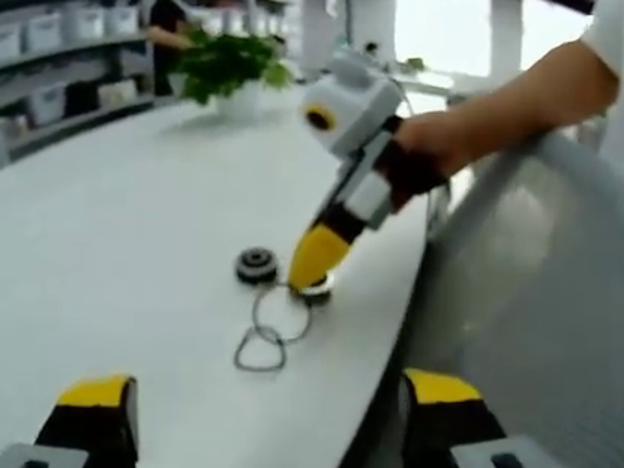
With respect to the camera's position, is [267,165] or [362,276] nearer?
[362,276]

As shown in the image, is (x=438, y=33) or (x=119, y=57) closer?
(x=119, y=57)

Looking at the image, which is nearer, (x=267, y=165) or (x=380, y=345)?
(x=380, y=345)

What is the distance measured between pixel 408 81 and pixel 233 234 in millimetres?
3359

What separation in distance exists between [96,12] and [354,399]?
252.3cm

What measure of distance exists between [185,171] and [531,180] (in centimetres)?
54.3

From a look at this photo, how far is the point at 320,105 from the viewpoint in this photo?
0.784ft

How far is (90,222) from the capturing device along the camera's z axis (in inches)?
15.21

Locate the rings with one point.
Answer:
(260, 342)

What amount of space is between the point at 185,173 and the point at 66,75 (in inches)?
95.15

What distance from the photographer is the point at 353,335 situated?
0.833ft

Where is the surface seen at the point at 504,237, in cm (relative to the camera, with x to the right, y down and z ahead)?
(19.1, 0.4, 27.3)

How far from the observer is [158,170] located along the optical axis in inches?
22.08

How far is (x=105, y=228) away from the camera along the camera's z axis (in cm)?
37.4

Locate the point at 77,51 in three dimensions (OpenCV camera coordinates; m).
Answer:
(-1.777, -1.465, 1.694)

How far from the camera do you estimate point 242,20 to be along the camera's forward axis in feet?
9.86

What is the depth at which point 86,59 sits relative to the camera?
1868 mm

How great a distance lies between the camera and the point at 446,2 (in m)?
3.64
